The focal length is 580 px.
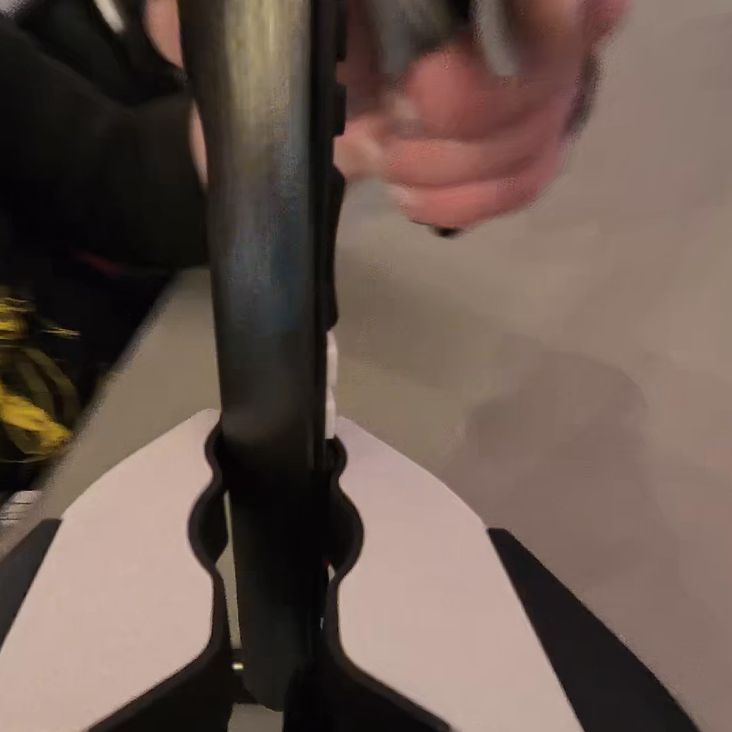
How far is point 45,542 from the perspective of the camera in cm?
7.9

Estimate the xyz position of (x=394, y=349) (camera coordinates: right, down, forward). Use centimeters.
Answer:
(1.1, -0.5, 29.3)

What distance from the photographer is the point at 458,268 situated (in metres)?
0.316

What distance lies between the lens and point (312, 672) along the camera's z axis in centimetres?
12.0

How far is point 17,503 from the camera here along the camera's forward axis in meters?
0.329

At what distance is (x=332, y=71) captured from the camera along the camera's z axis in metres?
0.086

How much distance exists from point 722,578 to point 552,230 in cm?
18.0

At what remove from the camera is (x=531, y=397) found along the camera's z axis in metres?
0.243

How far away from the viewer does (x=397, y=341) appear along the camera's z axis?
296 millimetres

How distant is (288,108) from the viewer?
0.279ft

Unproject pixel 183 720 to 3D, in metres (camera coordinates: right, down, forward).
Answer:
(-0.022, 0.042, 0.061)

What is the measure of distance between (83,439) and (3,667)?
1.059 feet

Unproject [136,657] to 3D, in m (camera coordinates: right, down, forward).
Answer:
(-0.028, 0.035, 0.063)

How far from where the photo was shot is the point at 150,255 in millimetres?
398
